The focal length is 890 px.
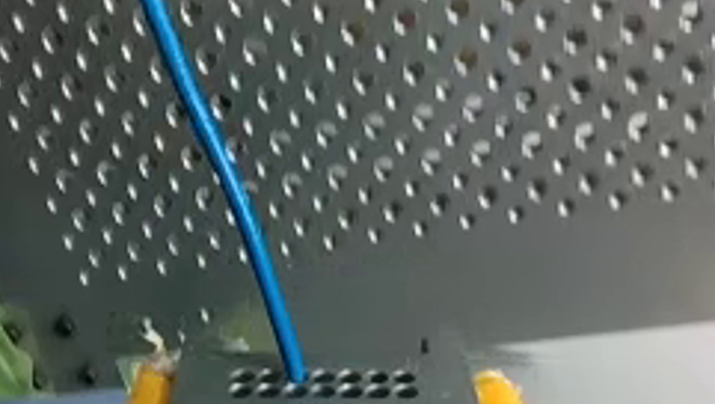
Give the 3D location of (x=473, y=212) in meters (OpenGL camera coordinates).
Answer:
(0.049, -0.005, -0.379)

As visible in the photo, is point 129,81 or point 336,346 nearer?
point 129,81

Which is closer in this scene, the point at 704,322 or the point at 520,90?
the point at 520,90

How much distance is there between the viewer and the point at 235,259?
402 mm

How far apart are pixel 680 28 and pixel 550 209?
85mm

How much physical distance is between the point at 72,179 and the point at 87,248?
35 mm

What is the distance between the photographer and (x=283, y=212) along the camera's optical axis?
0.39m

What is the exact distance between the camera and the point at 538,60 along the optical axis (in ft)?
1.14

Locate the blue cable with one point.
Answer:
(212, 132)

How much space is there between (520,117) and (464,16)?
46mm

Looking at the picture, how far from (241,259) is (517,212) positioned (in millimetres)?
123

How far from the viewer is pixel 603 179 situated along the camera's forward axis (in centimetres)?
36.7

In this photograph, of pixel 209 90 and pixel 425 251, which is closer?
pixel 209 90

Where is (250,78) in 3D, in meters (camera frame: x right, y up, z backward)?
(-0.043, 0.049, -0.361)

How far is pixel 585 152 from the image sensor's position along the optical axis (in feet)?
1.19

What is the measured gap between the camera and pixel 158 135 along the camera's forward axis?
0.38 metres

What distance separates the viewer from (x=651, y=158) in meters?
0.36

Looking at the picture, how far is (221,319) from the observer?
41.8cm
